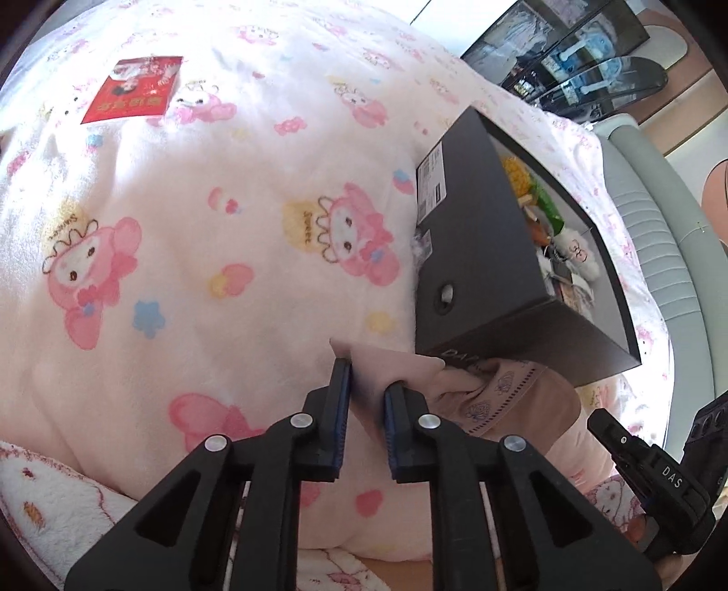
<question>Say the depth of the spot at 369,403. (in metres)</question>
<answer>roughly 0.105 m</answer>
<question>What's the length of the vector from the cloth at 509,394 to the spot at 252,232, in metres?</question>
<answer>roughly 0.214 m</answer>
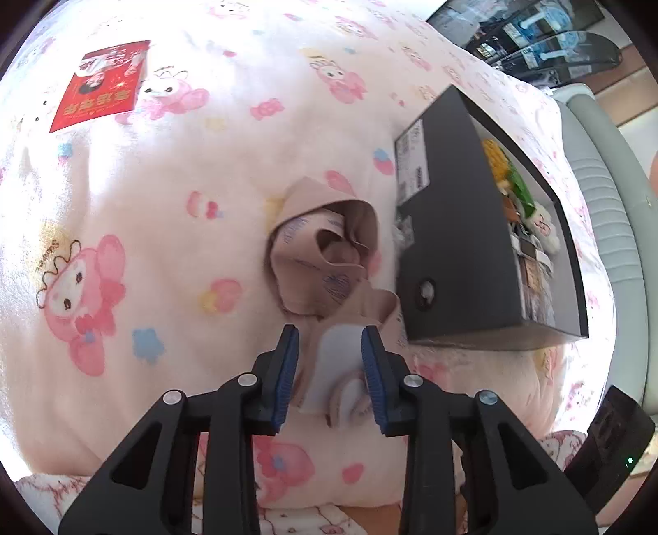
<question>Say the depth of the beige garment at 325,264. (in metres)</question>
<answer>roughly 0.147 m</answer>
<question>What's the length of the vector from the beige garment at 325,264 to the bed at 123,206, in metres?</question>
<answer>roughly 0.140 m</answer>
